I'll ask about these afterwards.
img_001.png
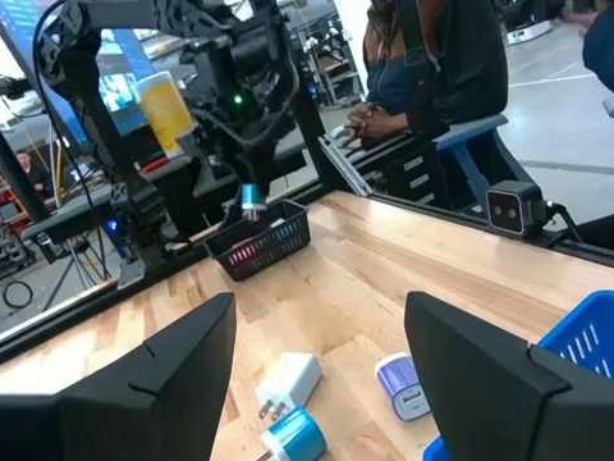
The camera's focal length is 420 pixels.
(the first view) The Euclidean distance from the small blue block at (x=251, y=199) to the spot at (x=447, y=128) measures 483 mm.
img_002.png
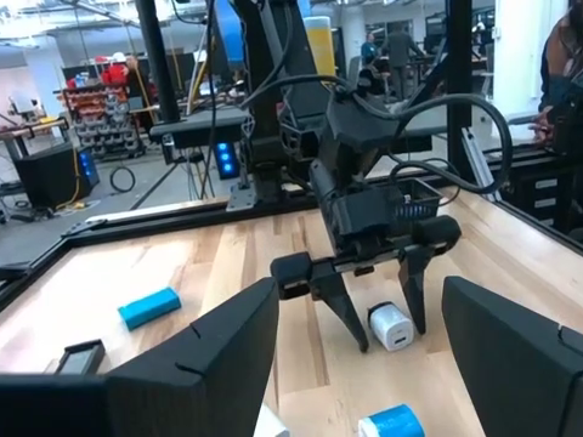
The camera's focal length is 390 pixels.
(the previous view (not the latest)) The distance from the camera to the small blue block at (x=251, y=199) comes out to 599 mm.
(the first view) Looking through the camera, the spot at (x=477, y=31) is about 830 mm away.
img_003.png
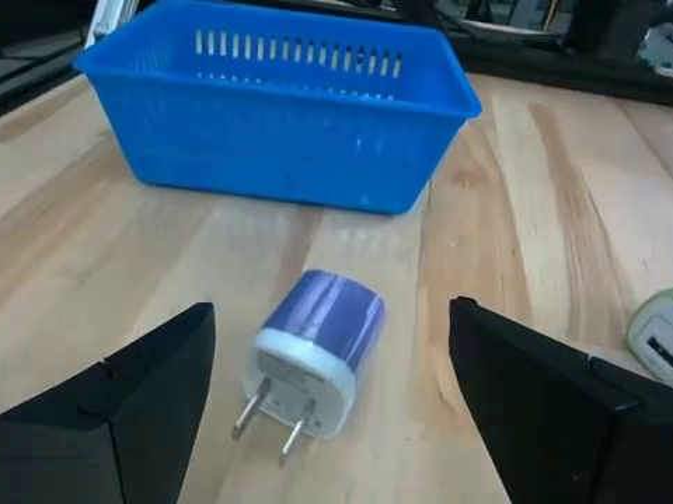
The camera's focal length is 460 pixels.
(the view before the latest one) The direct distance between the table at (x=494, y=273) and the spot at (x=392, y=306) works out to 154 mm.
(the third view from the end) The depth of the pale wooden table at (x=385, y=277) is 457 mm.
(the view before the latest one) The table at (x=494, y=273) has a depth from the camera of 429 mm.
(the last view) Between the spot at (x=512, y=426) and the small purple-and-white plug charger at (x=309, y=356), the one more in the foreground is the spot at (x=512, y=426).
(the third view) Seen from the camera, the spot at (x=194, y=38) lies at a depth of 249 mm.
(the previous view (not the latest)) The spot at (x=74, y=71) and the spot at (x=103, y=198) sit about 1437 mm from each other.
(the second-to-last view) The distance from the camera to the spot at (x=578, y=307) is 348 mm.
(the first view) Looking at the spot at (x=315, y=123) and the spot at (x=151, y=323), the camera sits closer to the spot at (x=151, y=323).
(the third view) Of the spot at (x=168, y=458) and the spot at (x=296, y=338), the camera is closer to the spot at (x=168, y=458).
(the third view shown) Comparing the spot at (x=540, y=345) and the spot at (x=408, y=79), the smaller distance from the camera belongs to the spot at (x=540, y=345).
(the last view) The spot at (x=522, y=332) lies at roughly 88 mm from the camera.
